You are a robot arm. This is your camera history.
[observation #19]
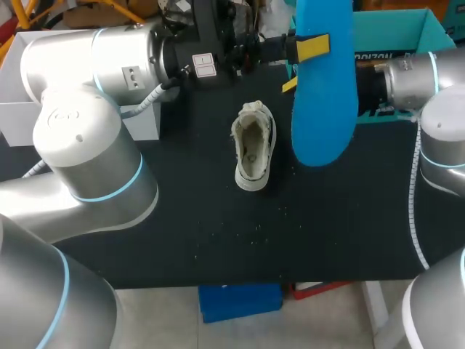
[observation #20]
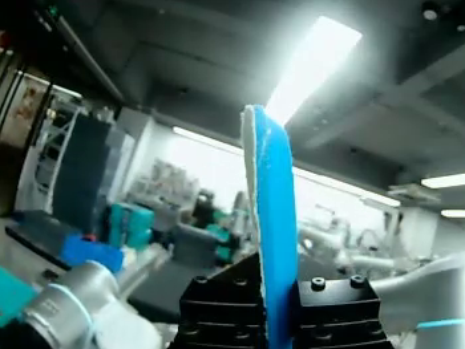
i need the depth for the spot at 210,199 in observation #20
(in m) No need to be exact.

5.4 m

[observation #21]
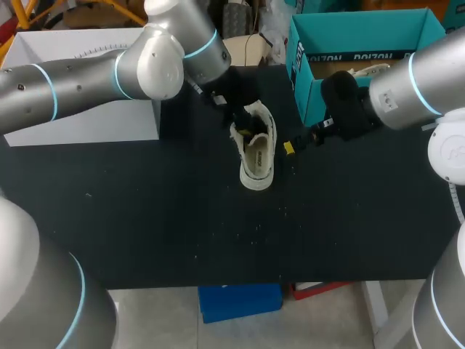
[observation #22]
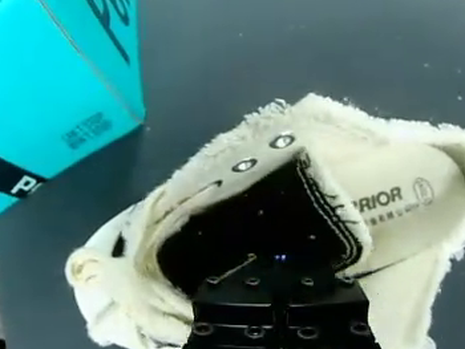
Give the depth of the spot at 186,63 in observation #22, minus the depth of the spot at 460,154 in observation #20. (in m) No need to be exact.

-3.0 m

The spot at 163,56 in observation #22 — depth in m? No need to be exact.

0.3 m

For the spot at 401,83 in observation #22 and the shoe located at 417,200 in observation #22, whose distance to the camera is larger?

the spot at 401,83 in observation #22

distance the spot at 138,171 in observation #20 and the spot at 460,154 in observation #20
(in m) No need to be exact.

6.0 m

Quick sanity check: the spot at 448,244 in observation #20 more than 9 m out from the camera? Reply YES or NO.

NO

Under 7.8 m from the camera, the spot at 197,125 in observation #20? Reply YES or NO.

YES

